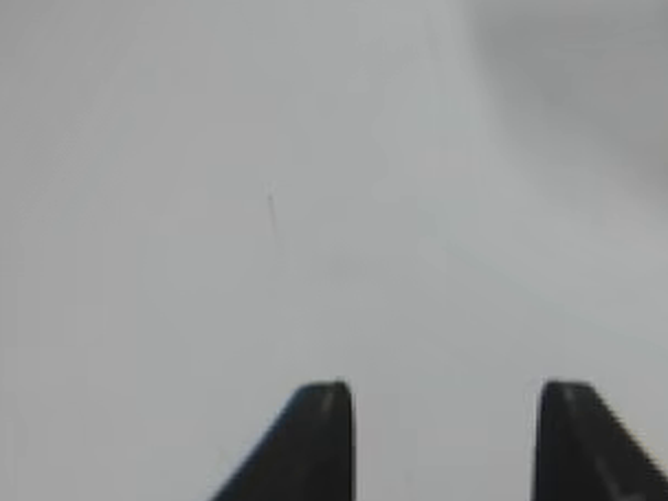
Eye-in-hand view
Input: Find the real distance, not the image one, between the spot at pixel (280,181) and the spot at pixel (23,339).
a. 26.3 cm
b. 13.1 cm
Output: b
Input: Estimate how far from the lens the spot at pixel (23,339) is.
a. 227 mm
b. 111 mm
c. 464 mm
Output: c
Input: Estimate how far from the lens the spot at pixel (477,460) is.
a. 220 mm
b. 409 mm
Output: b
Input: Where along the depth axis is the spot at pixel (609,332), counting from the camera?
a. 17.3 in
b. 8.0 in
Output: a
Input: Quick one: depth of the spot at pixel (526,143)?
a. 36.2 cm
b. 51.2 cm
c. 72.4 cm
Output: b
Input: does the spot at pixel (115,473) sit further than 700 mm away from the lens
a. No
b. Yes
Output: a
